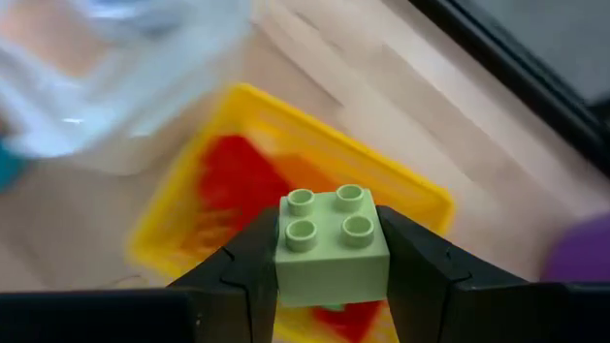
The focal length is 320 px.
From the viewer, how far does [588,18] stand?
301mm

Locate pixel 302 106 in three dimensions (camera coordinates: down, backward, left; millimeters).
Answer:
(-52, -252, 2)

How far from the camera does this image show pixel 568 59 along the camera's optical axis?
284mm

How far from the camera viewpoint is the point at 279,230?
0.094 m

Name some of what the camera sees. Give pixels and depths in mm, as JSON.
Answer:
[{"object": "light green four-stud block", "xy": [333, 246], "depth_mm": 89}, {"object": "yellow basket", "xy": [412, 195], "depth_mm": 205}]

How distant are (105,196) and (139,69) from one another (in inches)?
3.76

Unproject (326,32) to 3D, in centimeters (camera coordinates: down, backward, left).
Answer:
(-12.0, -27.2, -1.8)

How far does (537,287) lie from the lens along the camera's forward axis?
0.041m

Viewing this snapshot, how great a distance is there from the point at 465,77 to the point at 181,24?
244mm

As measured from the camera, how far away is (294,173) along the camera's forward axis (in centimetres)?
19.9

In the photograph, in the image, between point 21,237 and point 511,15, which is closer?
point 21,237

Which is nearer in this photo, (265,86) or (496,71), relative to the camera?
(265,86)

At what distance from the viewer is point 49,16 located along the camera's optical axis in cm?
21.4

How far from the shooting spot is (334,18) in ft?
0.908

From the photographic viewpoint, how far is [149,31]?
225 mm

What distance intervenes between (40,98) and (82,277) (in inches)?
4.96

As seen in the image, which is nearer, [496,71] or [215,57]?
[215,57]

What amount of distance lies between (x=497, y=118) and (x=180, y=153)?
0.872ft
